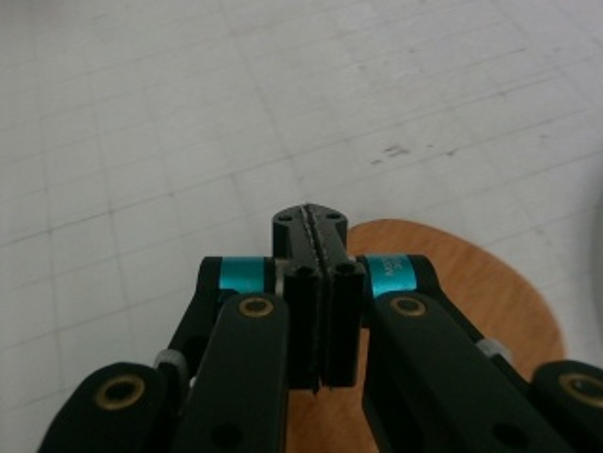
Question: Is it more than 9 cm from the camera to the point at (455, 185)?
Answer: yes

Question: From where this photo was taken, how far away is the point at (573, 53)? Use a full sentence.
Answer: The point at (573, 53) appears at a camera distance of 19.0 cm.

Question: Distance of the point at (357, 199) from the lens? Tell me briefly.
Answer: The depth at the point at (357, 199) is 15.3 cm.

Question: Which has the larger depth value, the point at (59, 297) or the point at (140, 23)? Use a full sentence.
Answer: Comparing the point at (59, 297) with the point at (140, 23), the object at greater depth is the point at (140, 23).

